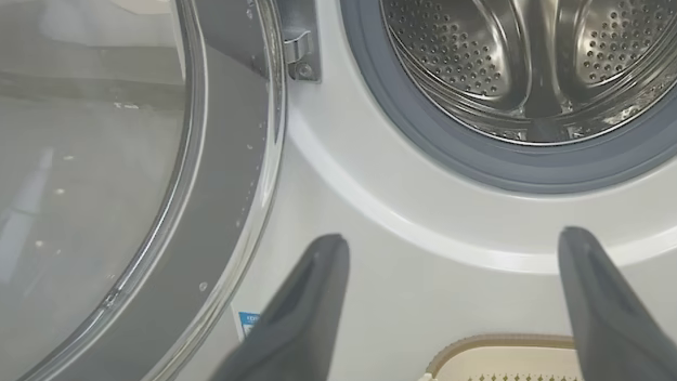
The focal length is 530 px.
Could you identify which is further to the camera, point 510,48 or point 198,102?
point 510,48

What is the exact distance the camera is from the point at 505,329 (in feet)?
1.713

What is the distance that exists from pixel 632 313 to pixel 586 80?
0.743m

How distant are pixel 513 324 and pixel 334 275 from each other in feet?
1.539

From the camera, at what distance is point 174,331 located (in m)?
0.277

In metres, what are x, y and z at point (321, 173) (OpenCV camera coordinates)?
(-0.013, -0.013, 0.477)

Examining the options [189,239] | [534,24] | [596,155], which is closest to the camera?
[189,239]

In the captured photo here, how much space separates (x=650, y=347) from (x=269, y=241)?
0.468 metres

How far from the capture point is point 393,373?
0.591 m

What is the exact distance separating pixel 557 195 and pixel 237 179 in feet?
0.947

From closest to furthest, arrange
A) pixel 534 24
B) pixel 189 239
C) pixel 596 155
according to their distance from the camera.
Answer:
1. pixel 189 239
2. pixel 596 155
3. pixel 534 24

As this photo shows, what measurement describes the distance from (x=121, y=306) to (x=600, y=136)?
15.07 inches

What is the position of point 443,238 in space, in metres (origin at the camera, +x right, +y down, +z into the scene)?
(0.099, 0.047, 0.498)

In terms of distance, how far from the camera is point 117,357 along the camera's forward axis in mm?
279

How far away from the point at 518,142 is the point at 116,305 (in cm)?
33.8

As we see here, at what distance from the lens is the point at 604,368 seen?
0.237ft

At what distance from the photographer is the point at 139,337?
0.286 meters

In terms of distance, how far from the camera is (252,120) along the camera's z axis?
0.297 meters

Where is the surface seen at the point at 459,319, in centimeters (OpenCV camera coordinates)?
(12.1, 13.3, 52.8)

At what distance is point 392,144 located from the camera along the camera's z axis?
469mm

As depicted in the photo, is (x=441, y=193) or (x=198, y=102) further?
(x=441, y=193)

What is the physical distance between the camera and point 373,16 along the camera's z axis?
0.414 m

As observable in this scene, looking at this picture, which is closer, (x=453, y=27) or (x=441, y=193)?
(x=441, y=193)
